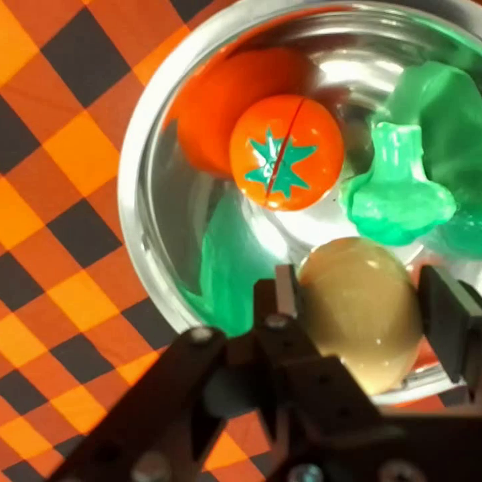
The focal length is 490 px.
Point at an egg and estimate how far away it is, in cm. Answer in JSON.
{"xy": [362, 310], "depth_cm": 15.0}
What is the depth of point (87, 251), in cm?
33.8
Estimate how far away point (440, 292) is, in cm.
15.3
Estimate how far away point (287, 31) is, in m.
0.226
